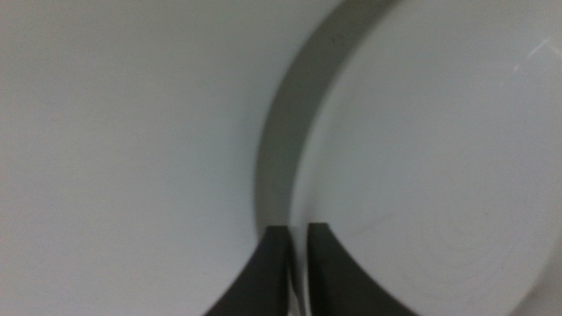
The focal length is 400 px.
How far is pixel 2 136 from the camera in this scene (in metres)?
0.151

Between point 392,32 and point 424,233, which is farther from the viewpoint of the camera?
point 424,233

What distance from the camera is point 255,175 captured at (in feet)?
0.562

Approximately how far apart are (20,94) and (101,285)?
0.272 feet

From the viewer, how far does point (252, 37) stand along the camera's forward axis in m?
0.162

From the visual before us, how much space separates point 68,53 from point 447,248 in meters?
0.175

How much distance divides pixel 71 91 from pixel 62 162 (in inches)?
1.10

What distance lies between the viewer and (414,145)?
0.160 meters

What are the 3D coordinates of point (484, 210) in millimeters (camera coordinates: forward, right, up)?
(179, 89, -23)

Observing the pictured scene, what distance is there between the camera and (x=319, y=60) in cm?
16.6

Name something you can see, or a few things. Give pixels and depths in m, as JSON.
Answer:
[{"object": "white bowl", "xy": [439, 158], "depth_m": 0.165}]

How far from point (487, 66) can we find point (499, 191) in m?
0.057

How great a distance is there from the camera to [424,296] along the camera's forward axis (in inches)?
7.08

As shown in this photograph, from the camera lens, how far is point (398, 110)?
155 mm

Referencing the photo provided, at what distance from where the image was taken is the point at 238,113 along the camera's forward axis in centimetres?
16.6

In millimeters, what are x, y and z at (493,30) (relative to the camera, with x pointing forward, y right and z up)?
(158, 82, 51)

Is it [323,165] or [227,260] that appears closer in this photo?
[323,165]
